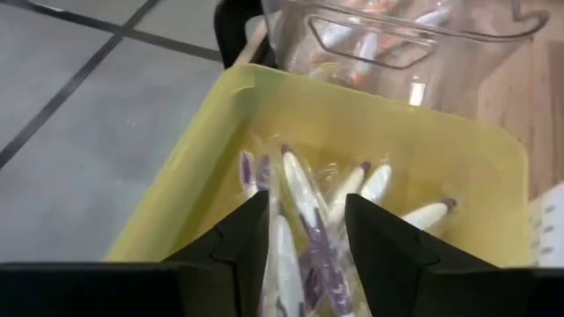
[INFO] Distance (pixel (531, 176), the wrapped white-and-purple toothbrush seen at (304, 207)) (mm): 179
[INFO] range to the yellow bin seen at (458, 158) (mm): 186
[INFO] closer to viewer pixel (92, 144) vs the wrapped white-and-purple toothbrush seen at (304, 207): wrapped white-and-purple toothbrush seen at (304, 207)
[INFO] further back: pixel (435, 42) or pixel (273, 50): pixel (435, 42)
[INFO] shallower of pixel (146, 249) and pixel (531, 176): pixel (146, 249)
